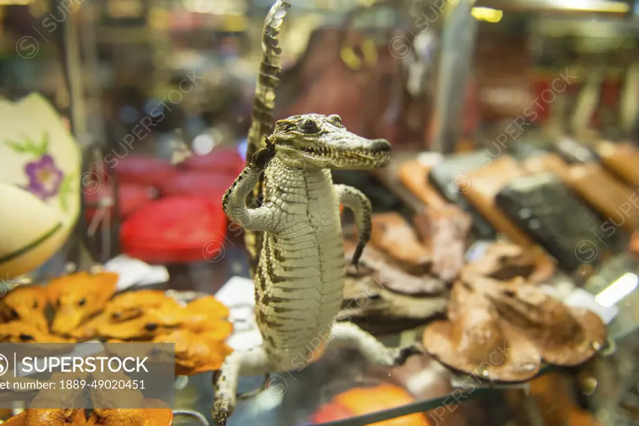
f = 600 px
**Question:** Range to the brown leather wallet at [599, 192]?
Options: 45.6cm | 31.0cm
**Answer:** 45.6cm

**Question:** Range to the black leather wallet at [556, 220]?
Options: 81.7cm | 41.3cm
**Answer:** 41.3cm

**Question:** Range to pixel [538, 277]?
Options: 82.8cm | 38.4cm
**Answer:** 38.4cm

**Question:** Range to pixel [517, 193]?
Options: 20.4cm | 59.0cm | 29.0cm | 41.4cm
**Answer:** 41.4cm

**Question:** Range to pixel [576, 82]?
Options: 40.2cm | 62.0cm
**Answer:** 62.0cm

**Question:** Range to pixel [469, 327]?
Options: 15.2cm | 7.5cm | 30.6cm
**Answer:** 30.6cm

